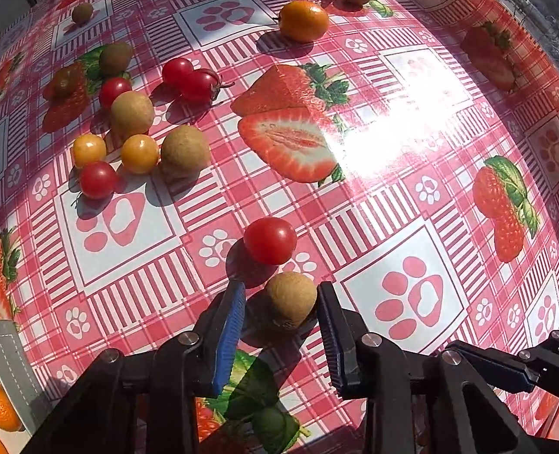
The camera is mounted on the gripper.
sensor-to-spot at pixel column 305, row 259 distance: 136mm.
foreground pick, the spot at pixel column 422, row 334 vs the spot at pixel column 277, row 311: The spot at pixel column 277, row 311.
the spot at pixel column 406, row 216–the spot at pixel column 422, row 334 distance: 71mm.
3D distance between the spot at pixel column 305, row 259 and the spot at pixel column 277, row 311: 36mm.
the spot at pixel column 331, row 8/the spot at pixel column 112, row 143 closer to camera: The spot at pixel column 112, row 143.
depth of the spot at pixel column 406, row 216: 146mm.
